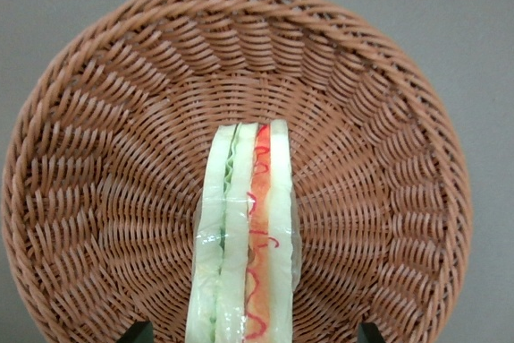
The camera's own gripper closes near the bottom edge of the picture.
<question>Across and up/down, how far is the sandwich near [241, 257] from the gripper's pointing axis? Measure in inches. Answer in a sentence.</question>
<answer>Aligning the claw with the sandwich near [241, 257] in gripper coordinates takes 0.3 in left and 1.2 in up.</answer>
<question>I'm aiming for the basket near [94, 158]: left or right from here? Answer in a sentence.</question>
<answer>Compared with the jaws, the basket near [94, 158] is off to the left.</answer>
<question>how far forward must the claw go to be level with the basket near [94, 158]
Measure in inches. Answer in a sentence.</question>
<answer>The basket near [94, 158] lies ahead of the gripper tips, along the gripper axis, by 3.7 in.</answer>
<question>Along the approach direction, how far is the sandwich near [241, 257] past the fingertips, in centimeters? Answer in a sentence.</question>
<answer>Along the tool axis, the sandwich near [241, 257] sits beyond the tool tip by 1.1 cm.</answer>
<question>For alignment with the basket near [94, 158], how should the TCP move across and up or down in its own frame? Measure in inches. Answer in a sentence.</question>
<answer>In the gripper's own frame, pointing the fingers straight at the basket near [94, 158] calls for a shift of 4.8 in left and 3.1 in up.</answer>
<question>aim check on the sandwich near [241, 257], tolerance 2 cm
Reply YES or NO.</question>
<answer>NO</answer>
